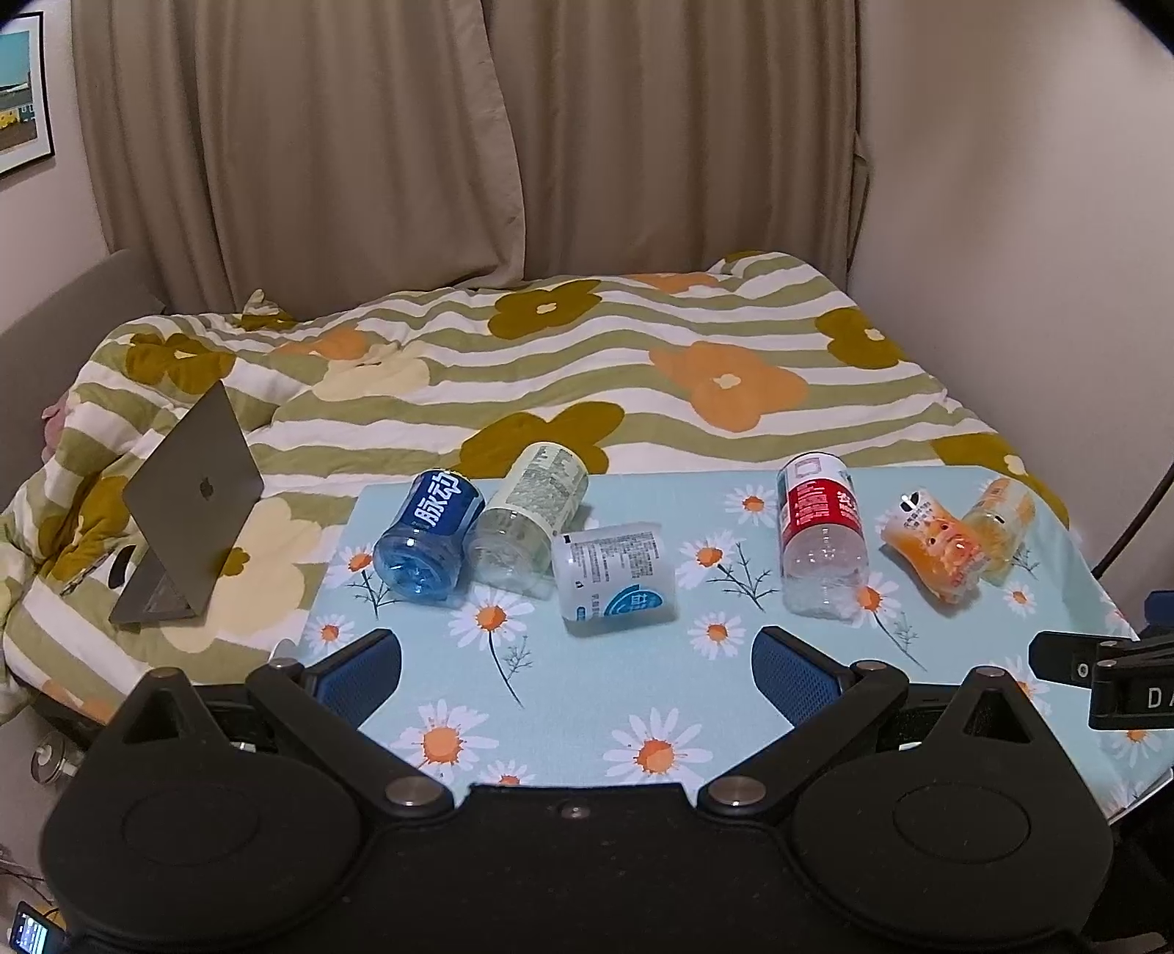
Which word wrongly describes where the open laptop is relative to the white-label cup at (616,577), left or right?
right
Turning the camera which way, right or left, would fail to move the open laptop toward the centre of the frame?
right
Two claims: the white-label cup at (616,577) is to the left of the blue-label cup at (430,535), or the white-label cup at (616,577) is to the right of the blue-label cup at (430,535), from the camera's view. Which direction appears in the false claim: right or left?
left
